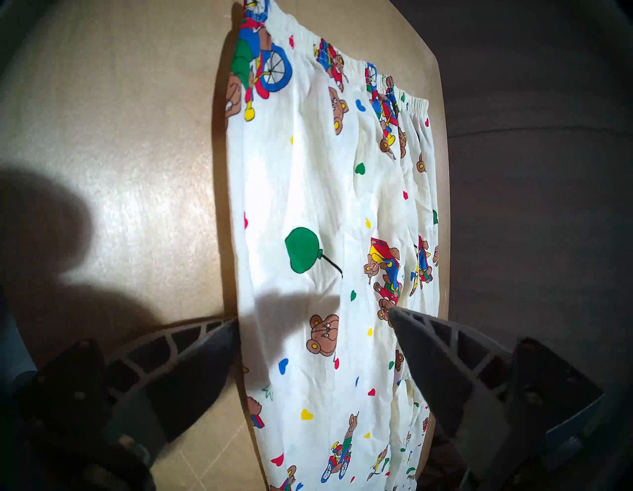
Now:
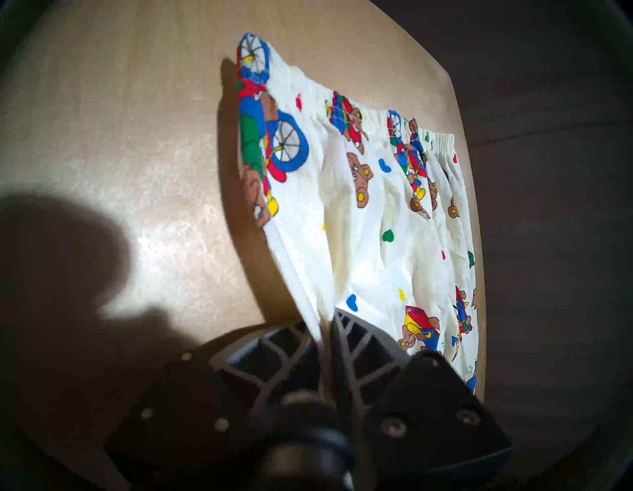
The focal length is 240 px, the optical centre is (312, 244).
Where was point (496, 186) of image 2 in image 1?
[473, 177]
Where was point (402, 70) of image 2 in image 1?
[390, 42]
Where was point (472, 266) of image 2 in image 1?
[435, 224]
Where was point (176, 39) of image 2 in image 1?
out of view
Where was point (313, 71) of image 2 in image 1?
[312, 21]
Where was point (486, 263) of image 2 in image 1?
[457, 249]
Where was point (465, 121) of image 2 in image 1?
[451, 112]
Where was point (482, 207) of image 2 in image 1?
[458, 195]
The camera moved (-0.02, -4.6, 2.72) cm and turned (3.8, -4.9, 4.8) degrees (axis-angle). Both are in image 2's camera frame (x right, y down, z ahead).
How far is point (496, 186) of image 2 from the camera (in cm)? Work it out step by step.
Same point in image 1: (473, 177)
Lens distortion: too large to triangulate
Depth ≈ 80.8 cm
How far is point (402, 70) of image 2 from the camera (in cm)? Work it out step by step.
Same point in image 1: (390, 42)
Lens distortion: too large to triangulate
Depth ≈ 21.4 cm
